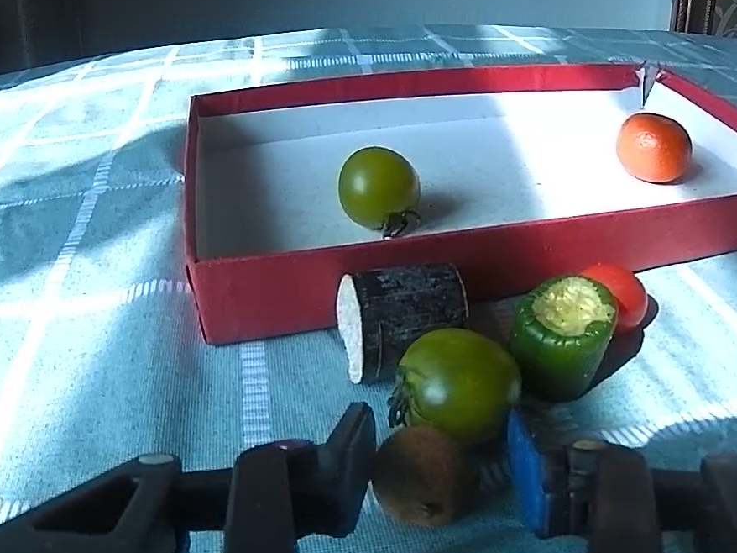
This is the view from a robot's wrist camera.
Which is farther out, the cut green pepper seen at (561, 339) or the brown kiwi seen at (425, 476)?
cut green pepper
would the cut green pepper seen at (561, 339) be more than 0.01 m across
Yes.
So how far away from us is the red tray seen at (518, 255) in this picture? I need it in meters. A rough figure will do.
0.22
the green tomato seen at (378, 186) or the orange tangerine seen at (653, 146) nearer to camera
green tomato
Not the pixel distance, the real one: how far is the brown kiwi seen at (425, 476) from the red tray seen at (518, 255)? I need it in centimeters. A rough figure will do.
11
